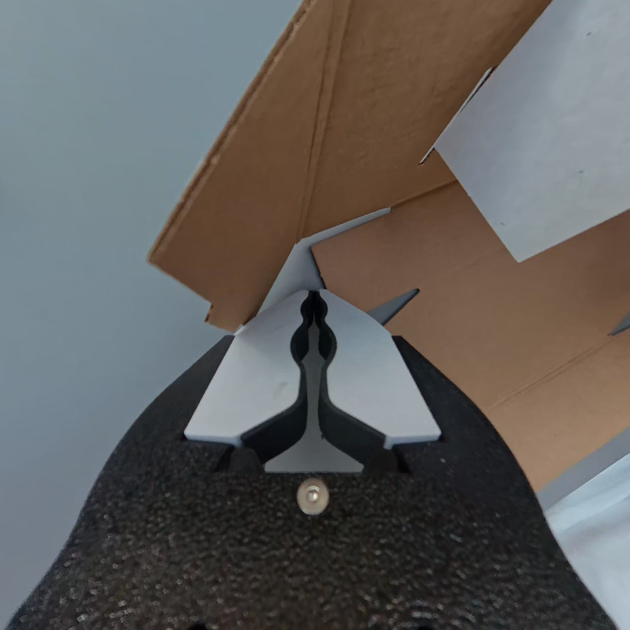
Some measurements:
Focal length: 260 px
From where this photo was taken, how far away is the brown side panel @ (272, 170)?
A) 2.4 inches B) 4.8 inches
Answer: A)
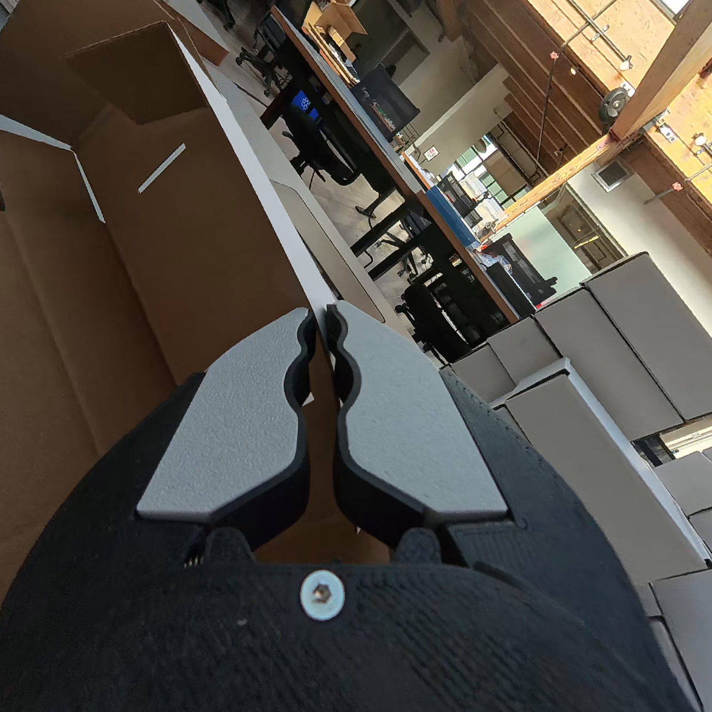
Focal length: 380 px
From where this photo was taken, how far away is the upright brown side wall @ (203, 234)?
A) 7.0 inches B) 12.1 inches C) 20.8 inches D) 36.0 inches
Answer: A)
